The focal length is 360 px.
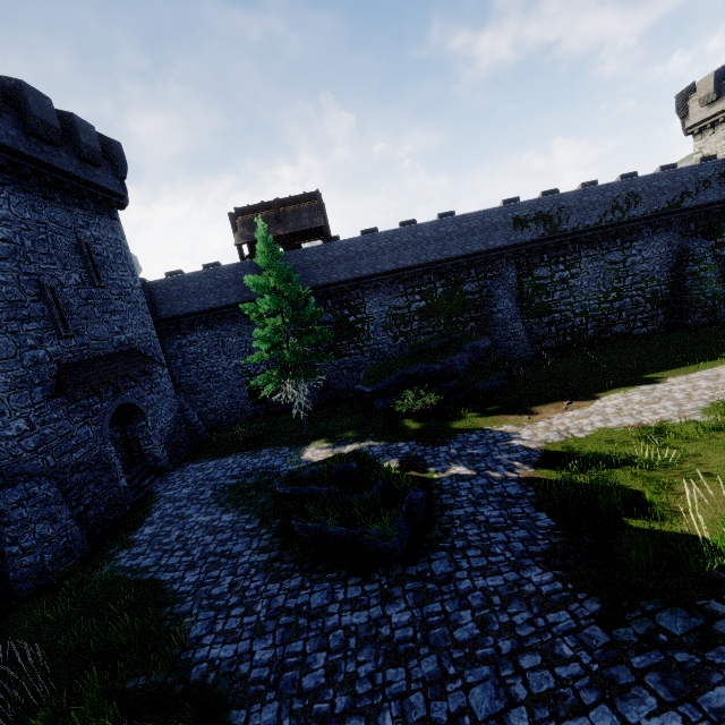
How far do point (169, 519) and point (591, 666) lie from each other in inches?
523

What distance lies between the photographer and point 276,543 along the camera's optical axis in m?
10.6

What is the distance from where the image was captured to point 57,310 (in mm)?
14016

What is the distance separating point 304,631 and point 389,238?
21455mm

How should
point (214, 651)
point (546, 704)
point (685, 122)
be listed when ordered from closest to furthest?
point (546, 704)
point (214, 651)
point (685, 122)

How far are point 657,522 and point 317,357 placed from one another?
13.3m

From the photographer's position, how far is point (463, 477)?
11836 millimetres

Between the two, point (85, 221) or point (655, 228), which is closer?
point (85, 221)

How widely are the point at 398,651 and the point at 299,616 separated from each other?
7.87 feet

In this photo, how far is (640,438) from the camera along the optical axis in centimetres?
1197

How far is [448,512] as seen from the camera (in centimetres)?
1002

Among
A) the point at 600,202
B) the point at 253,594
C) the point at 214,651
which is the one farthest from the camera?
the point at 600,202

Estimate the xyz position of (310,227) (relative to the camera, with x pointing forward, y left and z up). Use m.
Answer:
(23.53, 3.35, 8.79)

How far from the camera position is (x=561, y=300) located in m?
25.2

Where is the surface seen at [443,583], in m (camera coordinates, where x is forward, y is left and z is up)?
(7.45, -1.66, -4.55)

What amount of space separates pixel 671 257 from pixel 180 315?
1321 inches

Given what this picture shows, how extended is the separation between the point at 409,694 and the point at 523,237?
2469cm

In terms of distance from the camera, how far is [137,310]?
1933 centimetres

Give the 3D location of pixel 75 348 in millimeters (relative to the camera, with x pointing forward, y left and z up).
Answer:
(14672, 11623, 573)

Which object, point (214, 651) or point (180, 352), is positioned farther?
point (180, 352)

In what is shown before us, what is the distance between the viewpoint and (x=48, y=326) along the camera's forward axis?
13609mm

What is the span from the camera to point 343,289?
24734 mm

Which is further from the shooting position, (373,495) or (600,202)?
(600,202)
